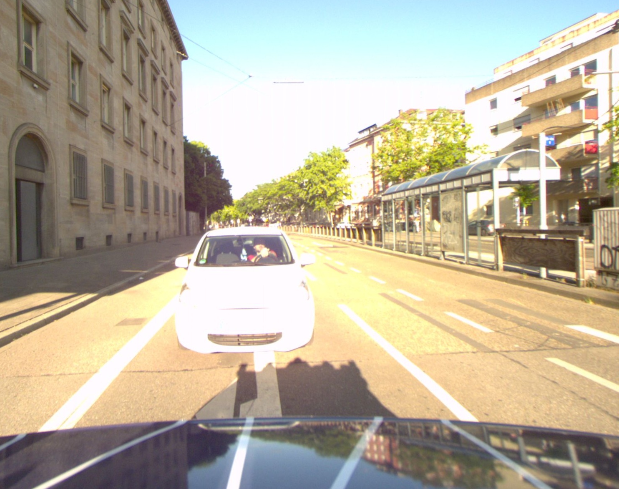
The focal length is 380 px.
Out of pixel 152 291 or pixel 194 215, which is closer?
pixel 152 291

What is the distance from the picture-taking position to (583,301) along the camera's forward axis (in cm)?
747

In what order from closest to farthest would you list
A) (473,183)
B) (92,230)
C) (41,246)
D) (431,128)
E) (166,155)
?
(473,183), (41,246), (92,230), (166,155), (431,128)

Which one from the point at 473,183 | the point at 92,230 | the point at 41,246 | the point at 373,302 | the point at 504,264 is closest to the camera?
the point at 373,302

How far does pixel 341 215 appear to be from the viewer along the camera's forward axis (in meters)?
76.4

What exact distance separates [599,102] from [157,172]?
35295 millimetres

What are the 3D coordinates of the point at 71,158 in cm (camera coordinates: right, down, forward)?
(-978, -348, 1400)

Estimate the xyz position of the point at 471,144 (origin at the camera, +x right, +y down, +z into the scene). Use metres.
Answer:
(17.53, -11.21, 45.45)

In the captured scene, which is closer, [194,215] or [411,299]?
[411,299]

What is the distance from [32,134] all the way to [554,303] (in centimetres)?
1488

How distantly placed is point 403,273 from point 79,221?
12987mm

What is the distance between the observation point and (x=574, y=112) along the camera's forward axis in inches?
1335

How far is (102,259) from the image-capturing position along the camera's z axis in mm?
15064

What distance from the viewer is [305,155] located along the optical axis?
67.5 metres

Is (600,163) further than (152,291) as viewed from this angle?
Yes

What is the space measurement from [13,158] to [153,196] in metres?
16.4

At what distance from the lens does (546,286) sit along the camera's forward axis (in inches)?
349

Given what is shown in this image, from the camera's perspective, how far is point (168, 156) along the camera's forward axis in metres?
31.7

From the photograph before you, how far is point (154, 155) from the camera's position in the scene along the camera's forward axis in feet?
88.0

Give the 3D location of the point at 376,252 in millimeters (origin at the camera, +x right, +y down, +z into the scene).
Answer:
(2815, 332, 18072)

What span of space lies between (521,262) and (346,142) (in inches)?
2503

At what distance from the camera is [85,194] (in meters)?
15.3

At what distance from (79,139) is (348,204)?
60587 mm
